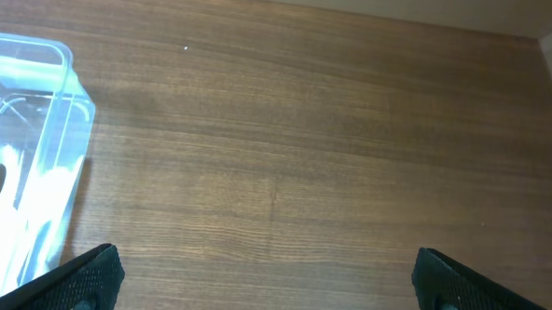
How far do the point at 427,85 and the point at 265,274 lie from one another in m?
0.376

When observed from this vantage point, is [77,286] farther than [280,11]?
No

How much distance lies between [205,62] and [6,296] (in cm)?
39.5

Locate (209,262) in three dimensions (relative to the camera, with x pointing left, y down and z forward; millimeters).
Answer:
(75, 121, 338)

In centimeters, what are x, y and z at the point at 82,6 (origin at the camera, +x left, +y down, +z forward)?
(27.5, -21.2, 41.3)

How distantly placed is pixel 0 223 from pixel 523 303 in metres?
0.420

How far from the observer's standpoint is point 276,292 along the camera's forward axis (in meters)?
0.341

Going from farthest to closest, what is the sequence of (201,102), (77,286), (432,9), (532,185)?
(432,9), (532,185), (201,102), (77,286)

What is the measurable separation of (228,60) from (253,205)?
0.688ft

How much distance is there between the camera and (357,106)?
1.450ft

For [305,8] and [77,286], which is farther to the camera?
[305,8]

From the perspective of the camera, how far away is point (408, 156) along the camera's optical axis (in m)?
0.430

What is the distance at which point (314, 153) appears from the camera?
405mm

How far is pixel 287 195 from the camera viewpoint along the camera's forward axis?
37.9cm

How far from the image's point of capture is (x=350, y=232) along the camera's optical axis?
37.9 cm

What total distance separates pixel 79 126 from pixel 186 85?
0.140 meters

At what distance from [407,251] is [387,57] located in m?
0.295

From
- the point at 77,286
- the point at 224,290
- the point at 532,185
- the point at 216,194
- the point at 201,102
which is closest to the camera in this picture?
the point at 77,286

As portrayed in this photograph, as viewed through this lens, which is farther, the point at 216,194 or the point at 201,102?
the point at 201,102

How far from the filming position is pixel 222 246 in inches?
13.61

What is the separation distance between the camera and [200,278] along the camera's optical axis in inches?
13.01

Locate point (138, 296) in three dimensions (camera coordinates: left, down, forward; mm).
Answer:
(145, 149, 314)

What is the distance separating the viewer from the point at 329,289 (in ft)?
1.155
